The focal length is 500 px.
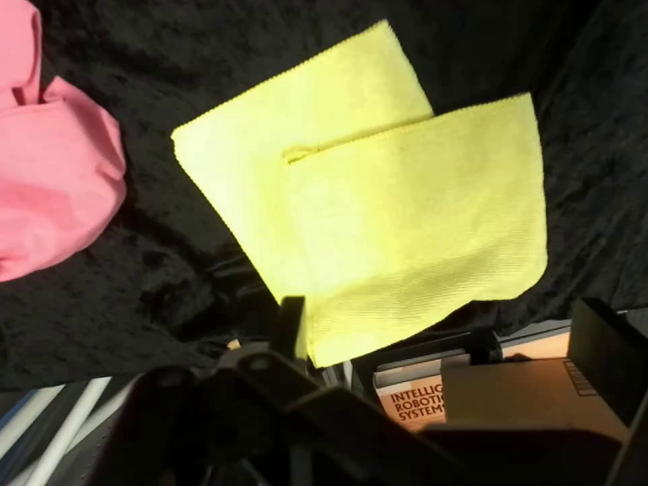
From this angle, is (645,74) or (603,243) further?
(603,243)

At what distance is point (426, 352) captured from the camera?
918 mm

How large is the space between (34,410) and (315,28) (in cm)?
86.5

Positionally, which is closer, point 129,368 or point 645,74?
point 645,74

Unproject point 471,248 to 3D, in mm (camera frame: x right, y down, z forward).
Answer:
(98, 4, 324)

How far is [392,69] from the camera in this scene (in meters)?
0.281

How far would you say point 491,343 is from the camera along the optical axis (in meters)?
0.887

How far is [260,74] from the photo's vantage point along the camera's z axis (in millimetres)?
298

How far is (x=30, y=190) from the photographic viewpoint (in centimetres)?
31.7

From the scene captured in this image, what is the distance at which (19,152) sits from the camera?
0.310 meters

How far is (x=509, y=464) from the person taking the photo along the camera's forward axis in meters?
0.084

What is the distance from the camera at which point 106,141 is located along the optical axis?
0.313 meters

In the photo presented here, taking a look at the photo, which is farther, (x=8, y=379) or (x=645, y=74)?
(x=8, y=379)

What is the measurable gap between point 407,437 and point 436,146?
0.238 metres

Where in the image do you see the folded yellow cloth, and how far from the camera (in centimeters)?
(412, 202), 31.5 centimeters

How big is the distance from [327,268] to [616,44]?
21.7 centimetres

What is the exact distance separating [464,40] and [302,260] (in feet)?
0.558

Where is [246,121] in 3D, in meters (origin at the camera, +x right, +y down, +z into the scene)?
(-0.047, -0.074, 0.304)
